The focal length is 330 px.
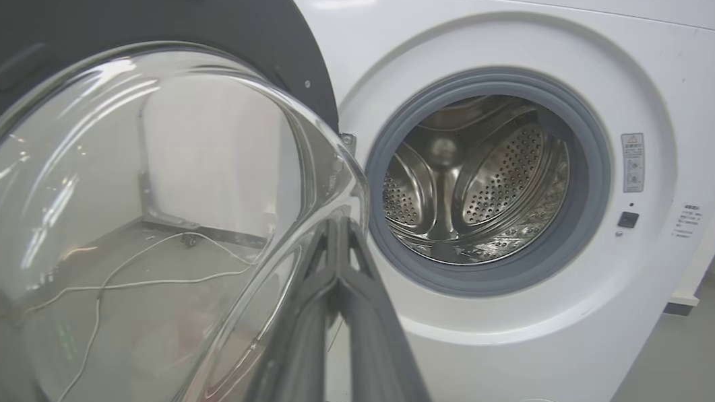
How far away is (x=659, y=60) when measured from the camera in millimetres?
388

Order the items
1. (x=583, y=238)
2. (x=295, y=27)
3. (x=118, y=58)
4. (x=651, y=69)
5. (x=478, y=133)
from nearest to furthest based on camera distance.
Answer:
(x=118, y=58) < (x=295, y=27) < (x=651, y=69) < (x=583, y=238) < (x=478, y=133)

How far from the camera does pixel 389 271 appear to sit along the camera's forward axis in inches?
21.23

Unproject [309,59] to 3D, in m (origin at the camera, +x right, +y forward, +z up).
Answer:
(-0.047, 0.325, 0.139)

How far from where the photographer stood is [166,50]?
19.9 centimetres

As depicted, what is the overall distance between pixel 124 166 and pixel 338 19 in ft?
1.067

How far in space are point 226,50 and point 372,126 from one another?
26.3 centimetres

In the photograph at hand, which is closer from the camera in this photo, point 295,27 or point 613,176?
point 295,27

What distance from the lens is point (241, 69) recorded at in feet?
0.807

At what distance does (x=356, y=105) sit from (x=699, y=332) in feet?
4.458

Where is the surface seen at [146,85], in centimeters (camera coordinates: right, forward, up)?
(-12.9, 19.5, 7.1)

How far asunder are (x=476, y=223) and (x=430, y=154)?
0.742ft

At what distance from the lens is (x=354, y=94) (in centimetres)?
45.5

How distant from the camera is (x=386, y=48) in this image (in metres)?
0.421

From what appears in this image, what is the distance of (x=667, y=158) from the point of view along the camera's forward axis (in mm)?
429

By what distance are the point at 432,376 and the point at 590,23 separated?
1.849ft

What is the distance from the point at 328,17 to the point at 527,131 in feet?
1.936

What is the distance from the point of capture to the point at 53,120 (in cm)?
16.0

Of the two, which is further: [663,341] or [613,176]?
[663,341]

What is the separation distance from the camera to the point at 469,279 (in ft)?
1.770

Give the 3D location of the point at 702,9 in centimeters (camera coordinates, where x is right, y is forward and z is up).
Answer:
(39.7, 36.8, 22.1)

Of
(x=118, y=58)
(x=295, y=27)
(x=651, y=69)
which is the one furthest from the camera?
(x=651, y=69)

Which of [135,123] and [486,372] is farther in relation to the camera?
[486,372]
